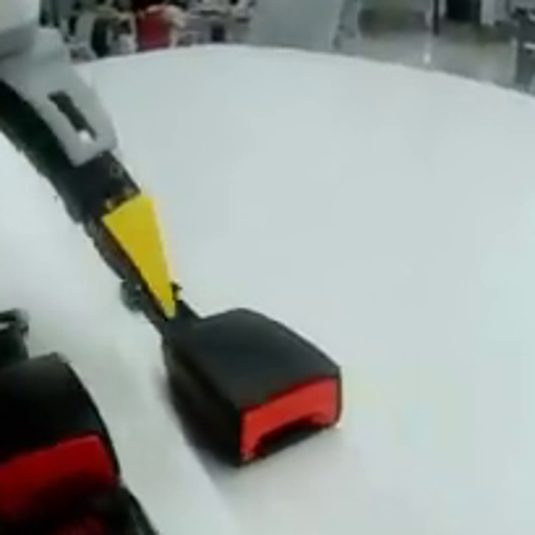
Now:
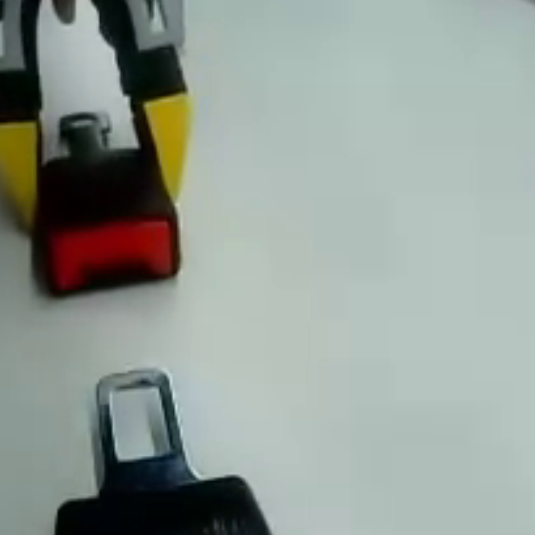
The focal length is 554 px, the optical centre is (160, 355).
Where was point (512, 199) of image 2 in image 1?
[525, 274]
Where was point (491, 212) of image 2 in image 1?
[518, 291]
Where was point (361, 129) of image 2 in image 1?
[383, 241]
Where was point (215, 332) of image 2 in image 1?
[380, 454]
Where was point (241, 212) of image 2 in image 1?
[337, 342]
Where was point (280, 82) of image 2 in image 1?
[288, 207]
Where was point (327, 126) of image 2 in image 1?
[355, 244]
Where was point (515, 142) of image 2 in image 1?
[501, 220]
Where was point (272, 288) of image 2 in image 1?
[402, 404]
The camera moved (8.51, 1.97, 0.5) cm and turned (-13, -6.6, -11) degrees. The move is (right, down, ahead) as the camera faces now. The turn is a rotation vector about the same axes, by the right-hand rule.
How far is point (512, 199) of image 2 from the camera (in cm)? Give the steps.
Same point in image 1: (525, 274)
Lens distortion: too large to triangulate
Estimated depth ≈ 24.5 cm
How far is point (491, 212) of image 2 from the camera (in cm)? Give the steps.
Same point in image 1: (518, 291)
Lens distortion: too large to triangulate
Estimated depth ≈ 23.6 cm
